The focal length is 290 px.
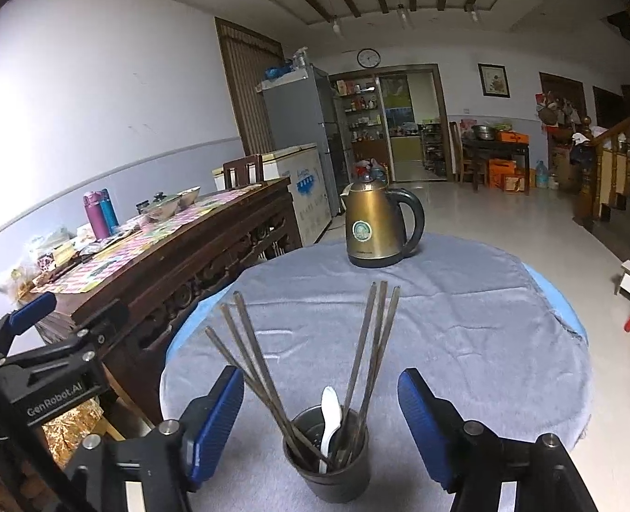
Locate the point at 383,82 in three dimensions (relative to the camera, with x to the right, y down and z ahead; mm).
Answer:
(1140, -3063, 4202)

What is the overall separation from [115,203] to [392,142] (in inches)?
176.78

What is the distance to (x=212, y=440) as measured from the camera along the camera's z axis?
79 mm

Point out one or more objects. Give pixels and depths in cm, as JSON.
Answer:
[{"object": "brass kettle", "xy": [377, 228], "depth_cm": 68.5}, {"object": "dark utensil cup", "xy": [328, 460], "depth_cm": 23.7}, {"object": "white spoon", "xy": [330, 414], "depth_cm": 24.5}]

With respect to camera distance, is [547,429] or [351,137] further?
[351,137]

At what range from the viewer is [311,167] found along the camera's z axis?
102.11 inches

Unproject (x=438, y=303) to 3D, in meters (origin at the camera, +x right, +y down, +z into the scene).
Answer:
(0.250, 0.090, 0.533)

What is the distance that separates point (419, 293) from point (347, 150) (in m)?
3.579

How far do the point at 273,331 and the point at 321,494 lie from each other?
36.2cm

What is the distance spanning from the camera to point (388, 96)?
4308 mm

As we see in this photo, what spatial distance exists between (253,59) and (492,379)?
3674mm

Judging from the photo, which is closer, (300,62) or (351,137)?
(300,62)

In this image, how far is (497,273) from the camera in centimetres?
58.0

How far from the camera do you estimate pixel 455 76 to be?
138.07 inches

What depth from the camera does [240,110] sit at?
2580mm

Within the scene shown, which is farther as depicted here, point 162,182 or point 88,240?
point 162,182

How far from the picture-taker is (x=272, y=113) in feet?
9.793

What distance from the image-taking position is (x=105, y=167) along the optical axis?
4.210 ft
